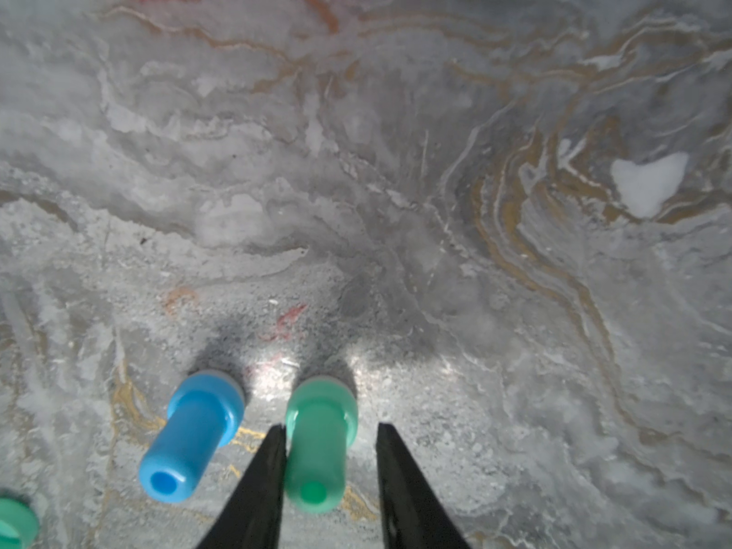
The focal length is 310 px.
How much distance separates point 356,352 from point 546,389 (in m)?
0.07

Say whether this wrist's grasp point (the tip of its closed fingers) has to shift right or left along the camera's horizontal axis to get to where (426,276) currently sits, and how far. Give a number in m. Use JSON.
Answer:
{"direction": "right", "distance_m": 0.029}

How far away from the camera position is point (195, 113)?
88 millimetres

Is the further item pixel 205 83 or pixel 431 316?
pixel 431 316

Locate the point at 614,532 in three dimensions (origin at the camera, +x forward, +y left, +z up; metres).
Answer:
(0.144, -0.104, -0.102)

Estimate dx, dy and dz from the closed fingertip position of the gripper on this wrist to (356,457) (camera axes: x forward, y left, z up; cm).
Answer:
(3.2, -0.5, -2.1)

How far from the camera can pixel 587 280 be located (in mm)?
111

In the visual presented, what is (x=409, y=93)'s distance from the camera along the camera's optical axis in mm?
91

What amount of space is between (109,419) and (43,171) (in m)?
0.09

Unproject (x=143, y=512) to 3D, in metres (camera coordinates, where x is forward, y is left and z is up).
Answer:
(0.131, 0.101, -0.101)

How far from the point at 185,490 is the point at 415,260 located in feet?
0.31

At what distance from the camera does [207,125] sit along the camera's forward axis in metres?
0.09

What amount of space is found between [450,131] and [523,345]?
0.241 feet

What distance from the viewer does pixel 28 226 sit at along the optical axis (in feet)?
0.31

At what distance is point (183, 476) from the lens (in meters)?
0.08

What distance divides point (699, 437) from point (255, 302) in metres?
0.17

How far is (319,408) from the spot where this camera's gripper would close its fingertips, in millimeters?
12

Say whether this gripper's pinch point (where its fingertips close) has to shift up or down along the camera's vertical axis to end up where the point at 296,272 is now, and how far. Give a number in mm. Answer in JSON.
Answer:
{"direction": "up", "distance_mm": 50}

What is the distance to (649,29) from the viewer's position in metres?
0.09

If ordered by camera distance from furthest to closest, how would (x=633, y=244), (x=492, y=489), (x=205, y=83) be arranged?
(x=492, y=489) > (x=633, y=244) > (x=205, y=83)

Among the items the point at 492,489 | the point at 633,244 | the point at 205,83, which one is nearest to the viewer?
the point at 205,83

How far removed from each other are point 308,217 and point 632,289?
0.11m

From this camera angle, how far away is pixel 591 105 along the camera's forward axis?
0.313 feet

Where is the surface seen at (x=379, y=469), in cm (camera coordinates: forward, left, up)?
(9.5, -0.3, -5.4)

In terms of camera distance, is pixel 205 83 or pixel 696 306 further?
pixel 696 306

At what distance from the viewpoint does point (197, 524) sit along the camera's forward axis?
0.14 meters
